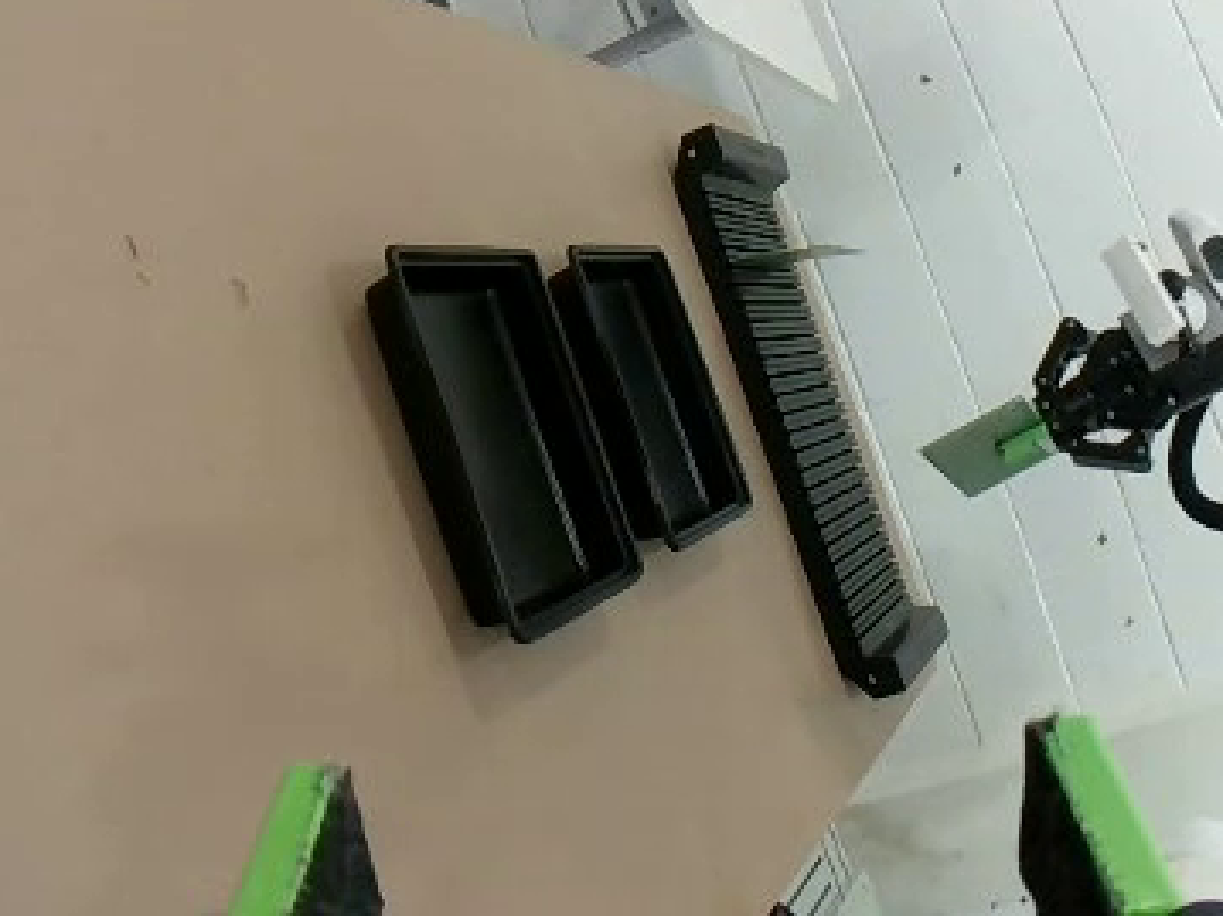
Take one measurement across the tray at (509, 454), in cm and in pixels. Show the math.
Physical size ≈ 18.9 cm
Opposite edges: (438, 251), (567, 621)
Apparent size = √((567 - 438)² + (621 - 251)²) = 392 px
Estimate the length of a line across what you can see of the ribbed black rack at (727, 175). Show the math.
Physical size ≈ 47.9 cm
Opposite edges: (711, 126), (905, 685)
Apparent size = √((905 - 711)² + (685 - 126)²) = 592 px
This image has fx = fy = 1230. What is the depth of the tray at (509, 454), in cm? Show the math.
Depth = focal length × physical size / apparent size = 1230 × 18.9 / 392 = 59.3 cm
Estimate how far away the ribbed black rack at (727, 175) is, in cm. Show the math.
Depth = focal length × physical size / apparent size = 1230 × 47.9 / 592 = 99.5 cm
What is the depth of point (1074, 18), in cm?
204.1
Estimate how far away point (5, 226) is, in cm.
37.5
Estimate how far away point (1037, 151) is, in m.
2.08
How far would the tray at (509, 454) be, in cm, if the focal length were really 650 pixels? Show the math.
Depth = focal length × physical size / apparent size = 650 × 18.9 / 392 = 31.3 cm
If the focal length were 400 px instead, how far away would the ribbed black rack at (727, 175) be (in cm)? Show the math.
Depth = focal length × physical size / apparent size = 400 × 47.9 / 592 = 32.4 cm
